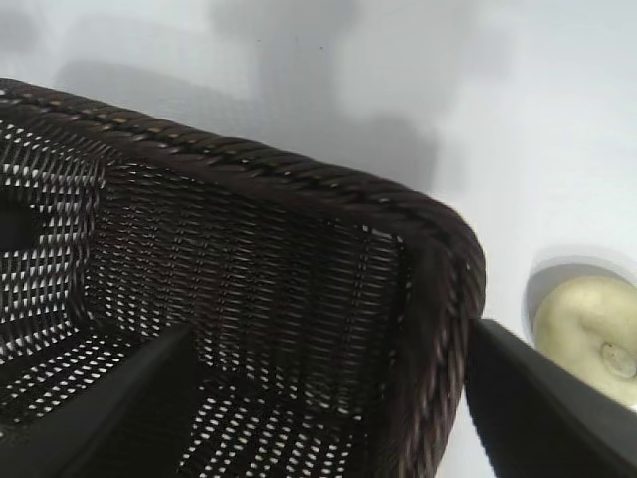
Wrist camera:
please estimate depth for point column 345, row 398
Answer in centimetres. 31.1 centimetres or so.
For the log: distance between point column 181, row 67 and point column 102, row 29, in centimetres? Approximately 8.0 centimetres.
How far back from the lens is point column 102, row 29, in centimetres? The camera is 39.1 centimetres from point column 102, row 29.
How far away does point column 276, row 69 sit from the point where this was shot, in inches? Estimated at 13.4 inches.
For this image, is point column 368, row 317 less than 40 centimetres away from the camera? yes
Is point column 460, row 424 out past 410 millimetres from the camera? no
